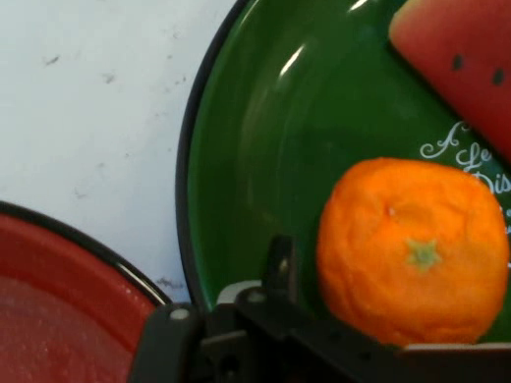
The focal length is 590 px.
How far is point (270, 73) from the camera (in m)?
0.225
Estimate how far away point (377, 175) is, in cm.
17.5
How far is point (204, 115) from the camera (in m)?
0.207
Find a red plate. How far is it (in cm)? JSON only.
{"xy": [75, 303], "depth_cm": 19.5}
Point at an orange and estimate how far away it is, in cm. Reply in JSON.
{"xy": [414, 245], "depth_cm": 16.9}
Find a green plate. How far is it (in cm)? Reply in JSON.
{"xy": [305, 93], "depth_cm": 22.7}
